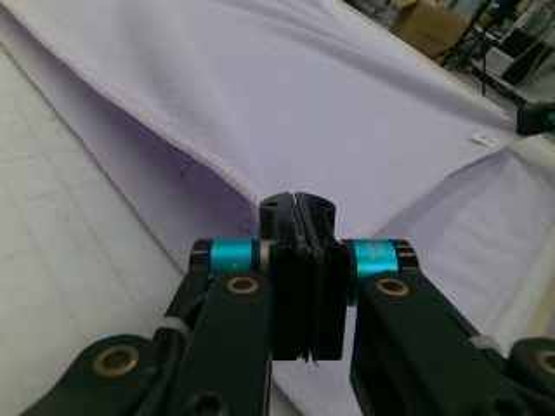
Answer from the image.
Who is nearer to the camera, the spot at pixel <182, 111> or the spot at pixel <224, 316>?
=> the spot at pixel <224, 316>
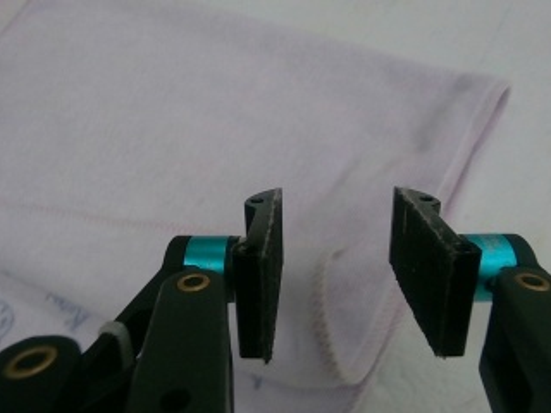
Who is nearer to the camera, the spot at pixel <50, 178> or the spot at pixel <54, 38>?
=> the spot at pixel <50, 178>
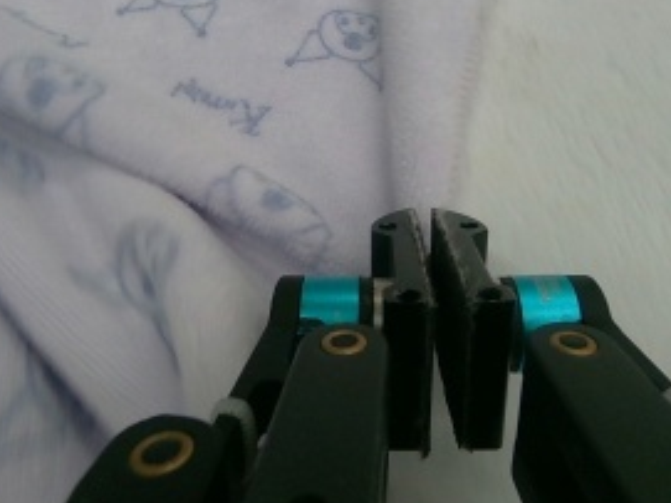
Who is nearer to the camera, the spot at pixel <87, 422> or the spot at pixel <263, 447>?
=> the spot at pixel <263, 447>
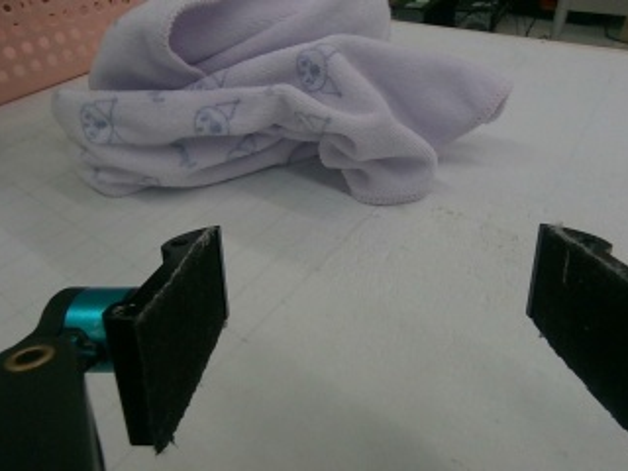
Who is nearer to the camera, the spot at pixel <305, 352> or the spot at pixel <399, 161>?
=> the spot at pixel <305, 352>
